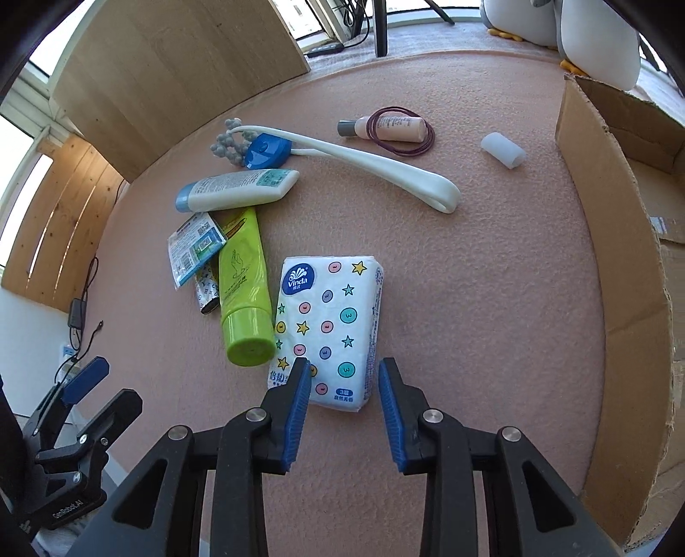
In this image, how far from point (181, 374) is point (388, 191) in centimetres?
22.7

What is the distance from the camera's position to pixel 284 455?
66mm

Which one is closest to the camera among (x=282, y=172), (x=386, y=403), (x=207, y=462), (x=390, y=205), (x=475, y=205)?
(x=207, y=462)

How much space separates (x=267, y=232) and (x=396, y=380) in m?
0.153

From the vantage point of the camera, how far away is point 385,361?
0.113 meters

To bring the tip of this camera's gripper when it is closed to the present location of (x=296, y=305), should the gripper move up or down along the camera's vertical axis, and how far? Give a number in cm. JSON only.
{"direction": "up", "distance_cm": 3.2}

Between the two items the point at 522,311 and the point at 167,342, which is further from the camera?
the point at 167,342

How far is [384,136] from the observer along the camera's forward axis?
17.2 centimetres

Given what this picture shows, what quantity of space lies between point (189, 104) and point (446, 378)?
0.546 metres

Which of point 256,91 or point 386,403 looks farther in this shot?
point 256,91

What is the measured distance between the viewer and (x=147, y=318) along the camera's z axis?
0.799ft

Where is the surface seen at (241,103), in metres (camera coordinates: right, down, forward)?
(-0.172, -0.324, 0.331)

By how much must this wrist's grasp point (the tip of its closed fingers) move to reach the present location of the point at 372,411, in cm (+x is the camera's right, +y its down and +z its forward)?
(1.4, 2.5, 0.4)

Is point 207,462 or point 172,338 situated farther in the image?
point 172,338

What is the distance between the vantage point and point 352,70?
24.3 centimetres

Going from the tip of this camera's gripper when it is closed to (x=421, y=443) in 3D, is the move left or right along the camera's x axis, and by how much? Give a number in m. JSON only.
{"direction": "right", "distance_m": 0.022}

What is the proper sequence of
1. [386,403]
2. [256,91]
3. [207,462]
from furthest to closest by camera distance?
[256,91] → [386,403] → [207,462]

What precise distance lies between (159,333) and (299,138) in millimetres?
231

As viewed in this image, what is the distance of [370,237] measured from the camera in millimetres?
163

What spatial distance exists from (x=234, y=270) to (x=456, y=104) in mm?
229

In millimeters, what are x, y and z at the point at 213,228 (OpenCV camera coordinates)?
(-112, -59, 204)

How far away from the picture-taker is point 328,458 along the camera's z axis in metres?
0.133

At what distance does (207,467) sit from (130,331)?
300 mm

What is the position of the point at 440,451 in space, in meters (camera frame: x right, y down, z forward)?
(0.027, 0.043, 0.062)

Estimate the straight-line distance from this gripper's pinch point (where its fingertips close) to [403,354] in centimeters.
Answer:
3.2

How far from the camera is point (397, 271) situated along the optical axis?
0.151 meters

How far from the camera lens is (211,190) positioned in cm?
20.4
